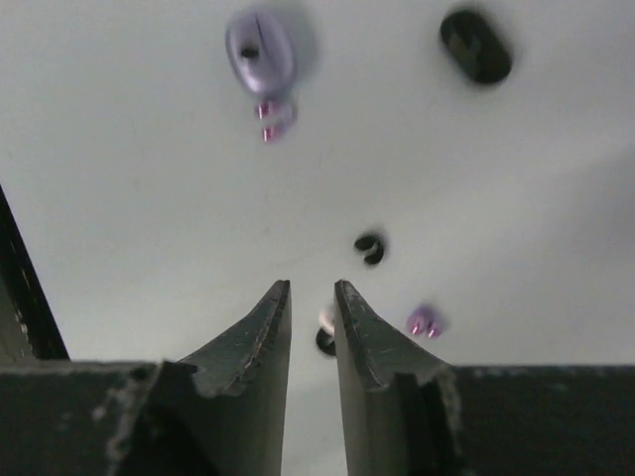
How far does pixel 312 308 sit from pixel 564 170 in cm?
23.9

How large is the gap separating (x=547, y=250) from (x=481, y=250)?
5.7 cm

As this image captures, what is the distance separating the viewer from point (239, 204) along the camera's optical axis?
34.1 cm

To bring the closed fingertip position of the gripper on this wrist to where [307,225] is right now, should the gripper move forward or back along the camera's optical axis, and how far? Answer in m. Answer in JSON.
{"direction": "forward", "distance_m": 0.196}

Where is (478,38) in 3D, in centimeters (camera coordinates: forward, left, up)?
(31.9, -12.1, 15.0)

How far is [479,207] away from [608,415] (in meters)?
0.342

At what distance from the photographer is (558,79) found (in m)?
0.350

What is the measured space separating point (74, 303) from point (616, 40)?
0.491 m

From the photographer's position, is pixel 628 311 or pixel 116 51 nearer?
pixel 116 51

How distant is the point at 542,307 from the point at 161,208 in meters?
0.327

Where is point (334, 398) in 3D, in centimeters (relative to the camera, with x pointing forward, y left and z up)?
(35.7, -1.4, -13.4)

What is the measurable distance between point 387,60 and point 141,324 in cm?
29.0

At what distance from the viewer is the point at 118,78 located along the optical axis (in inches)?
12.91

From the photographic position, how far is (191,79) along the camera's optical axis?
13.04 inches

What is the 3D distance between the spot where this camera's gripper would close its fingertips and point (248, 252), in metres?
0.202

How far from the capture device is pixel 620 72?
0.352m

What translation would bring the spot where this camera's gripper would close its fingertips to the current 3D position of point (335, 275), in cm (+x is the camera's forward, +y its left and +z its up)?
(20.0, -1.7, -1.3)

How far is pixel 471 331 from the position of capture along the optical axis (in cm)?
36.0

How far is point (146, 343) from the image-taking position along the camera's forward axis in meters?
0.344

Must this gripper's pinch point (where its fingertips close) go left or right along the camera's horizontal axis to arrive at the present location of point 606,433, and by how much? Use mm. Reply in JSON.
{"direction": "right", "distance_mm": 23}

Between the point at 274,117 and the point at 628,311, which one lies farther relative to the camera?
the point at 628,311

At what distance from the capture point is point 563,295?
0.363 meters

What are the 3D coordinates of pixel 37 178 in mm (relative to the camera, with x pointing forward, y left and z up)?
(330, 219, 46)

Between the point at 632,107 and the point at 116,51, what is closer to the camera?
the point at 116,51

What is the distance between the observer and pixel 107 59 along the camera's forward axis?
32.6 centimetres
